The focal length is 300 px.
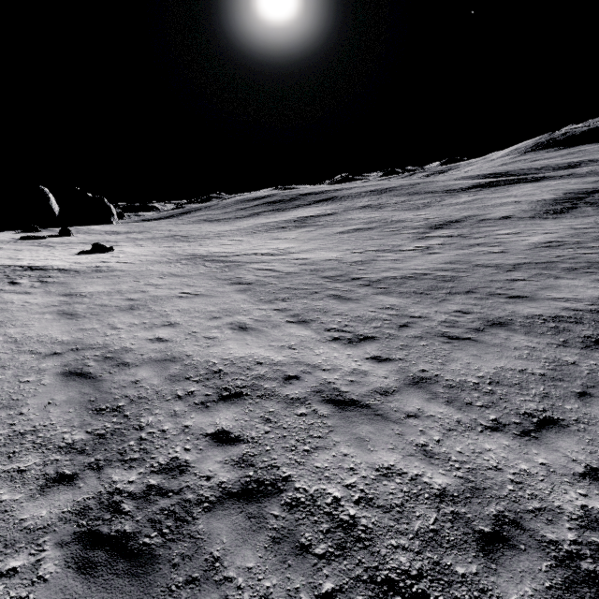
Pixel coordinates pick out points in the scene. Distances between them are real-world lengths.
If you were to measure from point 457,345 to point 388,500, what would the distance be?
16.4 ft

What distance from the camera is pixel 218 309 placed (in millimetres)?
10523

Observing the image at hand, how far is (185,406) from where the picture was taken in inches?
230

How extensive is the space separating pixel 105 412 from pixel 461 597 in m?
6.03

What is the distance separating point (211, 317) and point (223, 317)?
1.19 ft

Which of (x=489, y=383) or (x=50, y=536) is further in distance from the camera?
(x=489, y=383)

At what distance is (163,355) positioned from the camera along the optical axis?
24.5ft

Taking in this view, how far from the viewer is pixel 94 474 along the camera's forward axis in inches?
176

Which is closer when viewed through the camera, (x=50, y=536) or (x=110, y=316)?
(x=50, y=536)

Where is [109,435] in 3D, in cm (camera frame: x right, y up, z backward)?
(-328, -234, -515)

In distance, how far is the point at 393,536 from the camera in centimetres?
373

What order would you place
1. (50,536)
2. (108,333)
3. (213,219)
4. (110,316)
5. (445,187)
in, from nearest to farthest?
(50,536), (108,333), (110,316), (445,187), (213,219)

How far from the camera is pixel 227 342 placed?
8.20 meters

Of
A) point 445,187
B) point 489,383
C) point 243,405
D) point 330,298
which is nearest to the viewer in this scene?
point 243,405

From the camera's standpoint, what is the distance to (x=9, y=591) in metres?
3.21

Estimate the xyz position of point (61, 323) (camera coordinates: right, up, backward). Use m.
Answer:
(-7.22, -0.72, -9.08)

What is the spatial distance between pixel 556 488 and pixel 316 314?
6.97 m

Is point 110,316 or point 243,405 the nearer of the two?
point 243,405

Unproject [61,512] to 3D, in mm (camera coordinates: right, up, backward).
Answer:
(-3155, -2820, -3967)

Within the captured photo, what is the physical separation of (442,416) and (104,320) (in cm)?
966

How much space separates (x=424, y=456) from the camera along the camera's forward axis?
4816mm

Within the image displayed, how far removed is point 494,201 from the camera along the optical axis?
31906 millimetres

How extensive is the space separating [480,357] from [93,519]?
8.01 metres
